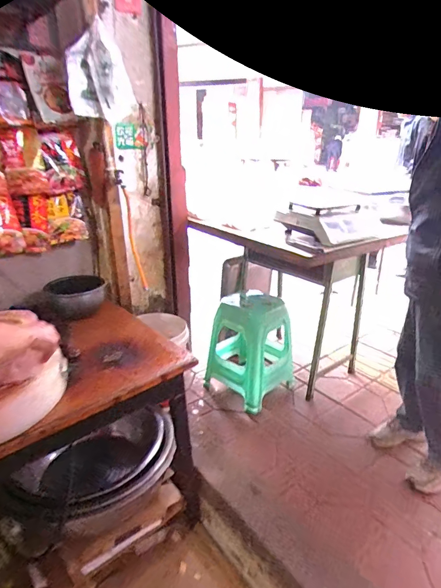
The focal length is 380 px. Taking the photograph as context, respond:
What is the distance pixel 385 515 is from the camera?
4.129 feet

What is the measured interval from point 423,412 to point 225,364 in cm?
80.0

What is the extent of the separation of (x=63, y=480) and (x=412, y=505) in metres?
1.276

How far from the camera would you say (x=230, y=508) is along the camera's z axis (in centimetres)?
130.7

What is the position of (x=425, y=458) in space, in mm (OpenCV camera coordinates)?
(742, 597, 1377)

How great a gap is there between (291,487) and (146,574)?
56.8 centimetres

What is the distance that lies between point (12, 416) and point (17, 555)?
0.639 metres

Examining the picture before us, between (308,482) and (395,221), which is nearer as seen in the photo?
(308,482)

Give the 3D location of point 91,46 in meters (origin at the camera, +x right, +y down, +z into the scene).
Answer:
(-0.421, -0.808, 1.239)

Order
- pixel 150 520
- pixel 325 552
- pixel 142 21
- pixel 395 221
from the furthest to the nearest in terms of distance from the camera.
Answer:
pixel 395 221
pixel 142 21
pixel 150 520
pixel 325 552

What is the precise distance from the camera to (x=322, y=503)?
129.8 centimetres

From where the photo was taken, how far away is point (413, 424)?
146.4 centimetres

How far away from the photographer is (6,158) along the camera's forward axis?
1302mm

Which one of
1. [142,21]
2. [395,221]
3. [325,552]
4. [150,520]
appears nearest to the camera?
[325,552]

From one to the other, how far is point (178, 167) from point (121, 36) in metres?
0.522

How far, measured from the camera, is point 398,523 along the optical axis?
4.037 ft

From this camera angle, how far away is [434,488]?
1.315m

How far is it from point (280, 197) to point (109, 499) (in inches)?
59.52

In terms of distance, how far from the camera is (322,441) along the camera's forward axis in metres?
1.552

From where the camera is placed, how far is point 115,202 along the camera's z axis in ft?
4.946

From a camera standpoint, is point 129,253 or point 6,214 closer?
point 6,214

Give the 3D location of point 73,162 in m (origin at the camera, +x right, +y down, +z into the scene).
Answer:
(-0.570, -0.509, 1.474)
